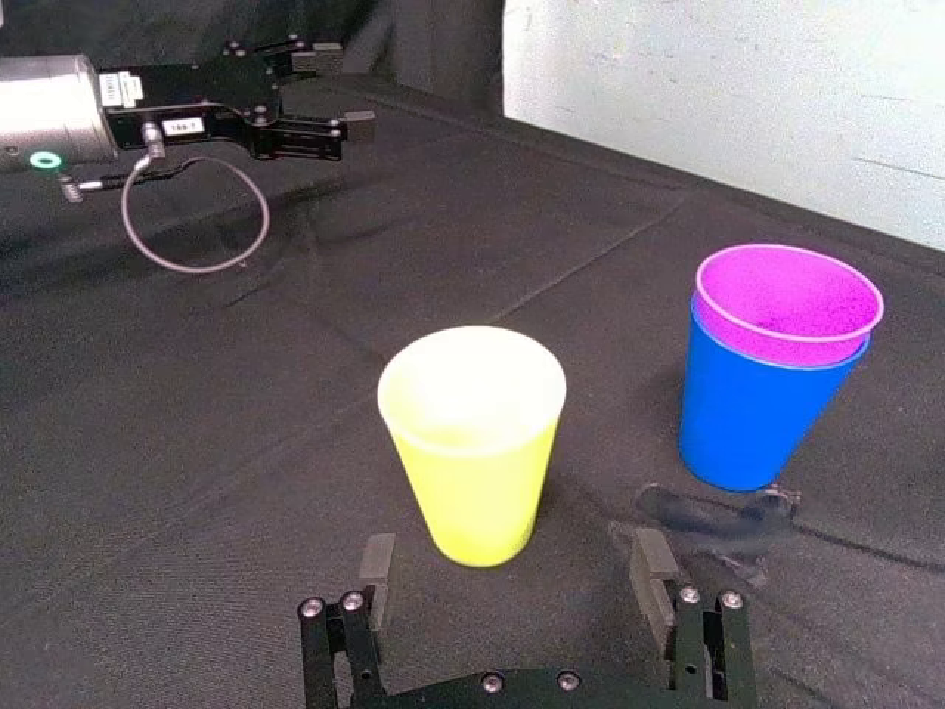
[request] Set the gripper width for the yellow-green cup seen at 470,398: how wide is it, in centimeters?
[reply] approximately 5.5 cm
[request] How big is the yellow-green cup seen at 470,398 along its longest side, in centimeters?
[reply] approximately 8.7 cm
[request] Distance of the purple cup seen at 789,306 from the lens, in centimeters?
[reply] approximately 24.7 cm
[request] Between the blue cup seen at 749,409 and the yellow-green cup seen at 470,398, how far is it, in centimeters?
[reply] approximately 10.7 cm
